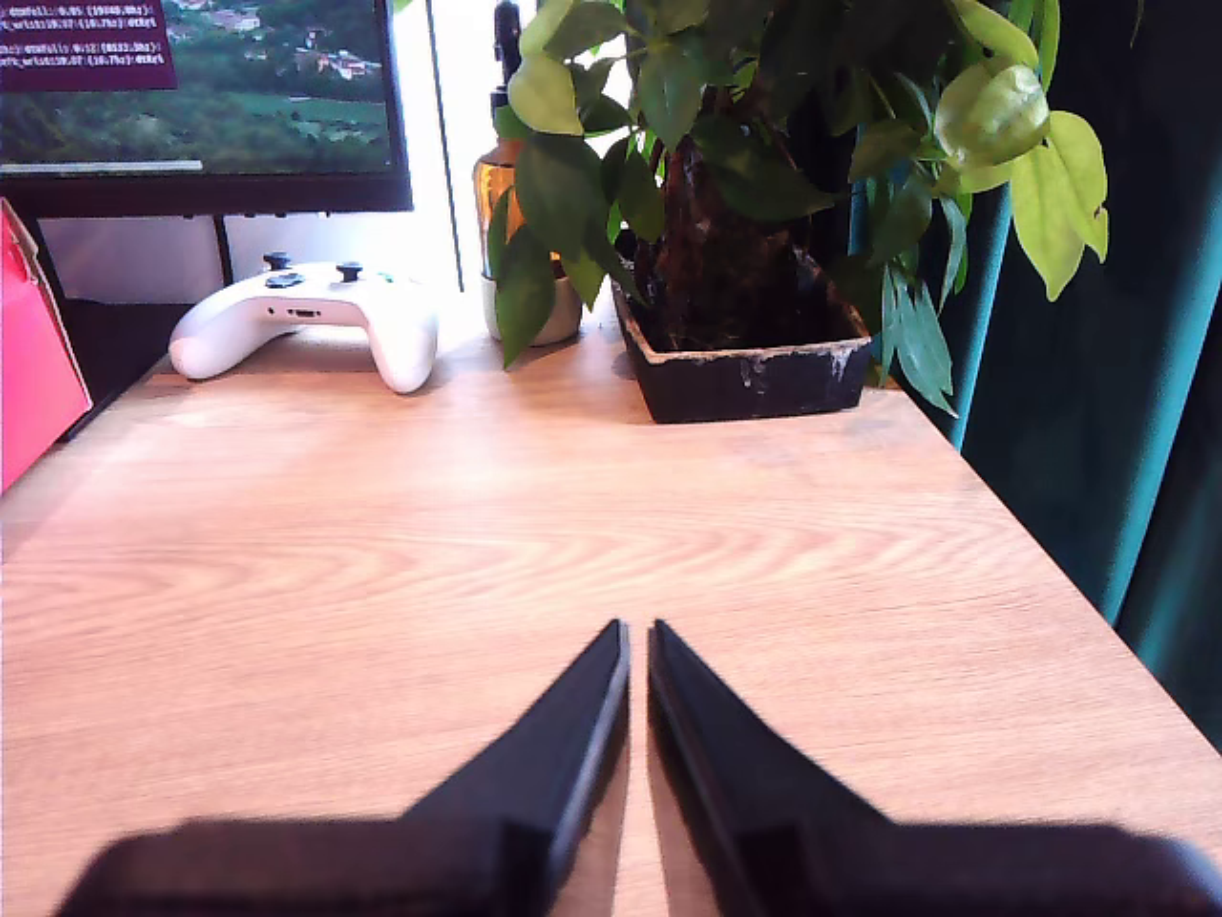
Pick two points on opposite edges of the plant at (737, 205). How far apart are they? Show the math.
Physical size ≈ 30.1 cm
Opposite edges: (501, 205), (1102, 205)
Size in pixels = 1102 - 501 = 601 px
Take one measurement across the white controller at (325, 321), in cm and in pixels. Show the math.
Physical size ≈ 14.7 cm
Opposite edges: (187, 312), (435, 329)
Size in pixels = √((435 - 187)² + (329 - 312)²) = 249 px
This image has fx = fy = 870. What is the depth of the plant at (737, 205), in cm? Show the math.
Distance from the camera = focal length × physical size / size in pixels = 870 × 30.1 / 601 = 43.6 cm
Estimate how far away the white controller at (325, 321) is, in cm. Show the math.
Distance from the camera = focal length × physical size / size in pixels = 870 × 14.7 / 249 = 51.4 cm
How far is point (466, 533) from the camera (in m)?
0.384
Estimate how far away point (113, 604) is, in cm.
34.6
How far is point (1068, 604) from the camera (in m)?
0.343
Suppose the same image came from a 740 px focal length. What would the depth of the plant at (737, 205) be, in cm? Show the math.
Distance from the camera = focal length × physical size / size in pixels = 740 × 30.1 / 601 = 37.1 cm
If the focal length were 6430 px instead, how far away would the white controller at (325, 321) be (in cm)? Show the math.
Distance from the camera = focal length × physical size / size in pixels = 6430 × 14.7 / 249 = 379.6 cm
